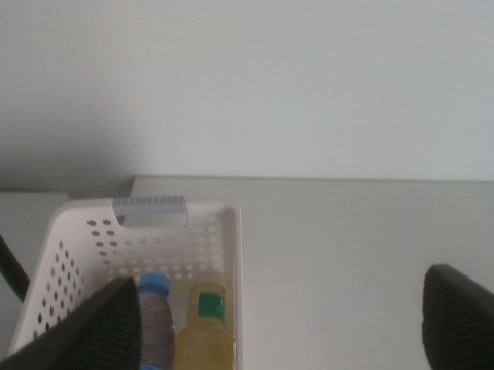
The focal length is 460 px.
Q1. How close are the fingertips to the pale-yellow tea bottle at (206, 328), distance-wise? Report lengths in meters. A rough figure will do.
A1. 0.38

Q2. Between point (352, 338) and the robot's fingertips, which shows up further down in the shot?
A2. point (352, 338)

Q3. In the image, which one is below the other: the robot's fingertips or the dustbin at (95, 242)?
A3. the robot's fingertips

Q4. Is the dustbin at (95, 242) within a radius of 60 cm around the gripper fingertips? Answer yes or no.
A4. yes

